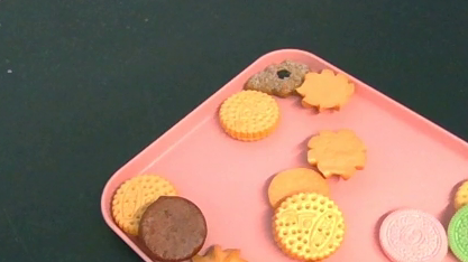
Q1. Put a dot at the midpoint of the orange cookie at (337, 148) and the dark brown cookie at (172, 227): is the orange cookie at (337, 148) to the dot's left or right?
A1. right

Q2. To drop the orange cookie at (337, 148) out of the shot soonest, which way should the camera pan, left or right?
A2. left

